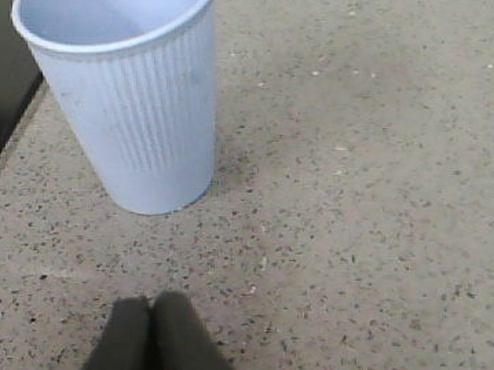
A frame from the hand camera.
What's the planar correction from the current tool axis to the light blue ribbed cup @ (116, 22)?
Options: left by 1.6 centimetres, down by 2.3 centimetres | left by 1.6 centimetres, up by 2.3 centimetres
left by 1.6 centimetres, up by 2.3 centimetres
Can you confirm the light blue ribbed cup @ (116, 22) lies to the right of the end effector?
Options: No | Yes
No
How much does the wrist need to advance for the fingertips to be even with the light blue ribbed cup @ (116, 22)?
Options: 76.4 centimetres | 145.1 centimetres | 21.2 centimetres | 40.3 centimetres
21.2 centimetres
